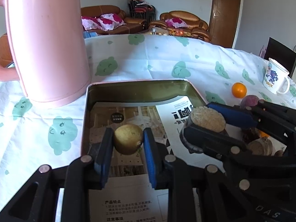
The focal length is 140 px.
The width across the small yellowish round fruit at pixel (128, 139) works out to 22 millimeters.
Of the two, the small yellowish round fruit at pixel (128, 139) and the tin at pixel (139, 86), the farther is the tin.
